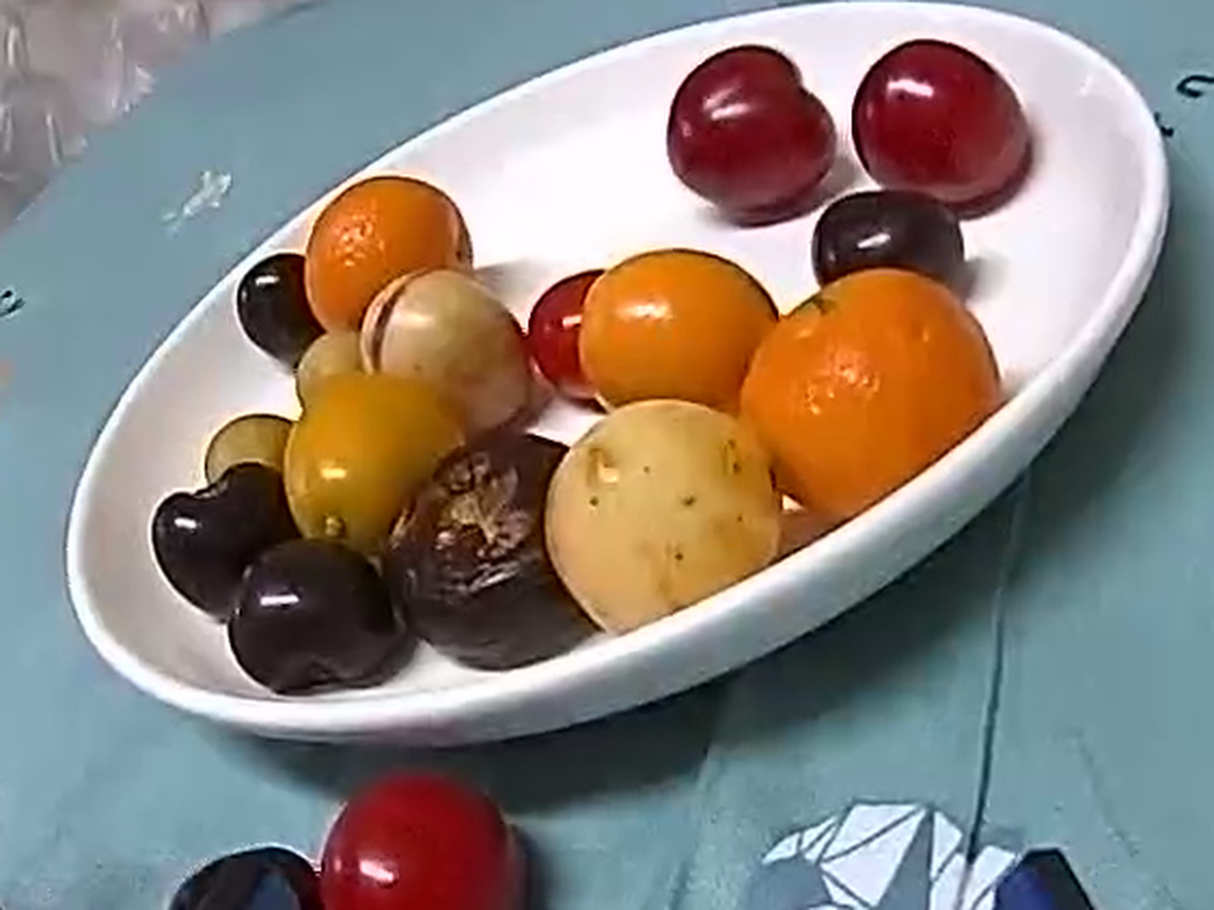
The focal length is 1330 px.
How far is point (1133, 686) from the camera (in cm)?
18.8
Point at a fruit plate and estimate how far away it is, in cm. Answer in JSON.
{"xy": [559, 180], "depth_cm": 37.2}
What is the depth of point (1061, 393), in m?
0.195
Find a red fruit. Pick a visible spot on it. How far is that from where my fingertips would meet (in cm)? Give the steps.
Where the fingertips would meet: at (666, 907), depth ≈ 12.9 cm
Red fruit: at (943, 130), depth ≈ 27.8 cm
Ahead = object depth − fingertip depth = 27.8 − 12.9 = 14.9 cm
Right of the fingertips ≈ 6.2 cm
Down from the fingertips ≈ -12.7 cm
Total distance = √(ahead² + right² + down²) = √(14.9² + 6.2² + (-12.7)²) = 20.5 cm
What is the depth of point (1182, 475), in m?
0.215
